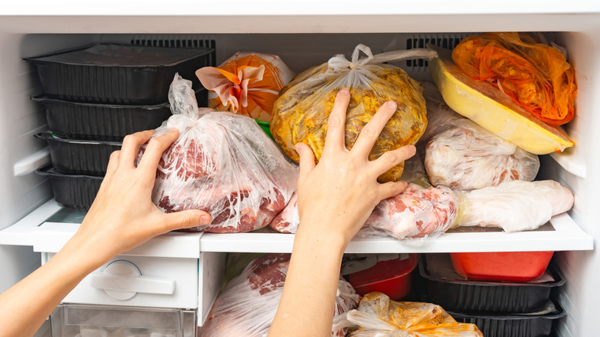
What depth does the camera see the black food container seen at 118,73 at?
85 centimeters
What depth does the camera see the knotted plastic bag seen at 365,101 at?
83 centimeters
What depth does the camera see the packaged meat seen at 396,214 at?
82 centimeters
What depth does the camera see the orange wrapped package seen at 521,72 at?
87 centimeters
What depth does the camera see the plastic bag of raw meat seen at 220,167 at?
82 centimeters
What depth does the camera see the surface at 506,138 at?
86 centimeters
